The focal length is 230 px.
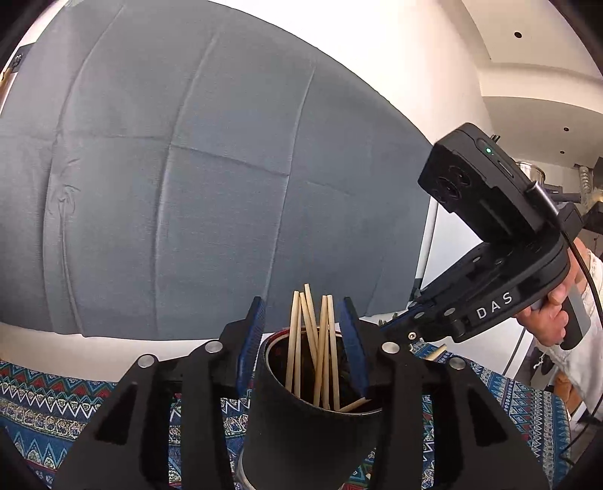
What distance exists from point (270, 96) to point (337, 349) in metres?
0.39

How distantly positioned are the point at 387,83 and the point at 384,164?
0.810ft

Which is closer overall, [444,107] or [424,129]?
[424,129]

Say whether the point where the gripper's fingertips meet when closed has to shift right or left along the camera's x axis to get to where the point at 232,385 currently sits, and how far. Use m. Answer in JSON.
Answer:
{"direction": "left", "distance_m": 0.022}

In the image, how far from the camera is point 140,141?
0.24 metres

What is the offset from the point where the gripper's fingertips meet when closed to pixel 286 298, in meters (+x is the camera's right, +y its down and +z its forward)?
(-0.027, 0.068, 0.315)

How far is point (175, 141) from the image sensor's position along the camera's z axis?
27.1cm

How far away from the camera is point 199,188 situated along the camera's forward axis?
30.9 centimetres

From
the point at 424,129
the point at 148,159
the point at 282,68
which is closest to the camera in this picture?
the point at 148,159

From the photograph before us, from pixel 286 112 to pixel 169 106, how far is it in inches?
7.95

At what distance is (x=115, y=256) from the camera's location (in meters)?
0.25

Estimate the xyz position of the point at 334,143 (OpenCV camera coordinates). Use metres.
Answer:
(0.071, -0.208, 0.436)

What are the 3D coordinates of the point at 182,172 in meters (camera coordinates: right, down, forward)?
(-0.167, -0.104, 0.289)

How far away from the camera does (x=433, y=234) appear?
0.79 m

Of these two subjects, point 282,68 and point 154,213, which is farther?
point 282,68

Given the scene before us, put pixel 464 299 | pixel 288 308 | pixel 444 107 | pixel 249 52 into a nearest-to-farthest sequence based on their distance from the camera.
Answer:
pixel 464 299
pixel 249 52
pixel 288 308
pixel 444 107

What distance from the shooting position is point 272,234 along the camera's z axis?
397mm

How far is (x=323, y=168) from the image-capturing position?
431 mm

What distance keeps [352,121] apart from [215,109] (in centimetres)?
30.0

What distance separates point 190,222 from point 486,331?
2.942 feet

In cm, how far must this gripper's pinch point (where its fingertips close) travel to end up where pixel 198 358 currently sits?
7.0

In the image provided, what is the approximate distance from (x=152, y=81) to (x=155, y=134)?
0.292ft

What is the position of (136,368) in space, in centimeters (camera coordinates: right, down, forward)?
(-6.0, 4.5, 6.0)

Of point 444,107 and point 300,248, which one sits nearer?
point 300,248

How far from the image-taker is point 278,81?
33.7 centimetres

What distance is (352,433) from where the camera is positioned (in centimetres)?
9.0

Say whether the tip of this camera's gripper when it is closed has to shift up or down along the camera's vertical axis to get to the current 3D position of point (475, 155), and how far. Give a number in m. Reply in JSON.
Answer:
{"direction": "up", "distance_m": 0.082}
